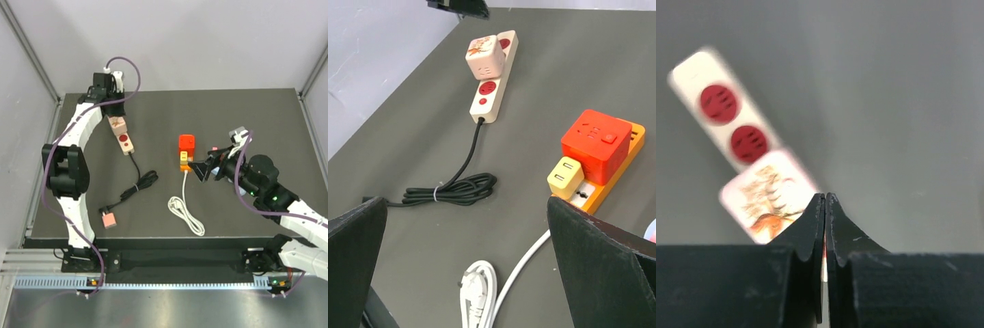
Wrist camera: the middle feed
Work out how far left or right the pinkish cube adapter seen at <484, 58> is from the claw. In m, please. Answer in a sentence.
Measured sideways from the fingers, the position of the pinkish cube adapter seen at <484, 58> is 0.025 metres to the right.
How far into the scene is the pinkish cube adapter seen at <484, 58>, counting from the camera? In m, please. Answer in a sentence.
The camera is separated from the pinkish cube adapter seen at <484, 58> by 0.493 metres.
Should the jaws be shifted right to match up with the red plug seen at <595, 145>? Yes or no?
yes
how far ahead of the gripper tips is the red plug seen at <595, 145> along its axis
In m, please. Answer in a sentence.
Along the gripper's pointing direction, the red plug seen at <595, 145> lies ahead of the fingertips by 0.130 metres.
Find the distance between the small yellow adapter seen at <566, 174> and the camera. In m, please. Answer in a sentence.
From the viewpoint of this photo, the small yellow adapter seen at <566, 174> is 0.315 metres away.
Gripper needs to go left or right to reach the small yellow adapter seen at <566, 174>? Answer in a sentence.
Compared with the jaws, the small yellow adapter seen at <566, 174> is off to the right.
